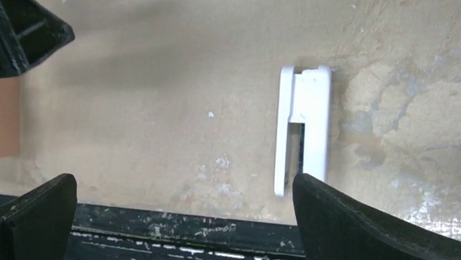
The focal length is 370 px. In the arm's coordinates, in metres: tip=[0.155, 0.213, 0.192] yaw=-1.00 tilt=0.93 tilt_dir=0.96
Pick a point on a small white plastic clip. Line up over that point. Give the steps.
Small white plastic clip: at (303, 126)
Where the gripper would land: (276, 153)
Gap right in the picture ~ 0.019 m
Gap up in the picture ~ 0.021 m
Picture right, in the arm's axes = (cos(yaw), sin(yaw)) = (cos(-1.00), sin(-1.00)) = (0.540, -0.841)
Picture up, in the arm's axes = (-sin(yaw), cos(yaw)) = (0.841, 0.540)
Move = gap right * picture right + gap up * picture up = 0.019 * (0.540, -0.841) + 0.021 * (0.841, 0.540) = (0.028, -0.005) m
Target = tip + move = (0.155, 0.213) + (0.028, -0.005) = (0.183, 0.208) m
Length of the move = sqrt(0.028**2 + (-0.005)**2) = 0.028 m
Lined up before the move (within 0.02 m)? 0.028 >= 0.02, so no
